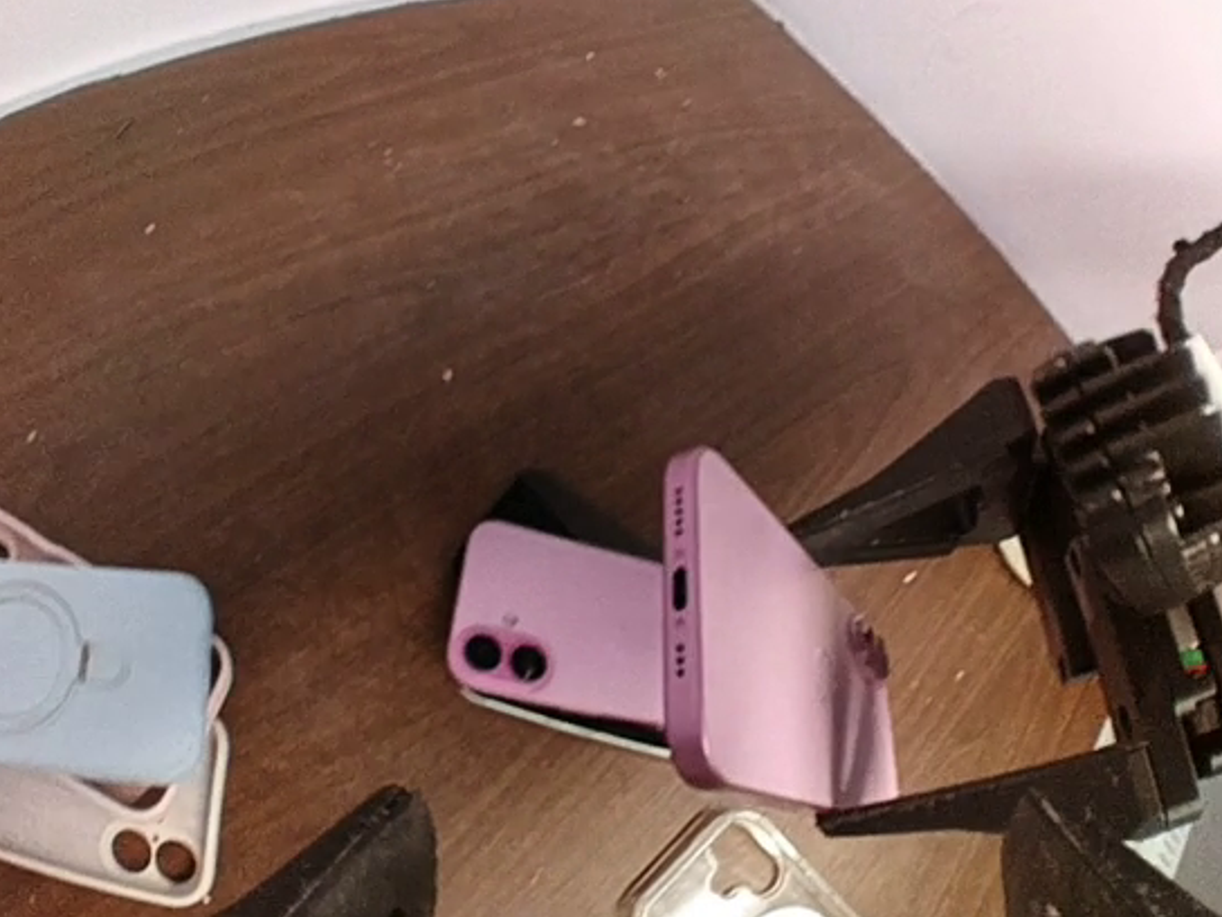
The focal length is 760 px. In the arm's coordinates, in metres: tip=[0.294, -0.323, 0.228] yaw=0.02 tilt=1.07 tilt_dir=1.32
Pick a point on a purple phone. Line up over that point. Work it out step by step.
Purple phone: at (551, 641)
Where the gripper would land: (472, 859)
Gap right in the picture: about 0.016 m
Gap up in the picture: about 0.085 m
Picture right, in the arm's axes = (cos(yaw), sin(yaw)) = (cos(0.02), sin(0.02)) = (1.000, 0.020)
Picture up, in the arm's axes = (-sin(yaw), cos(yaw)) = (-0.020, 1.000)
Move = gap right * picture right + gap up * picture up = 0.016 * (1.000, 0.020) + 0.085 * (-0.020, 1.000) = (0.014, 0.085) m
Target = tip + move = (0.294, -0.323) + (0.014, 0.085) = (0.308, -0.238) m
Distance to move = sqrt(0.014^2 + 0.085^2) = 0.086 m
Already lined up (within 0.02 m)? 0.086 >= 0.02, so no
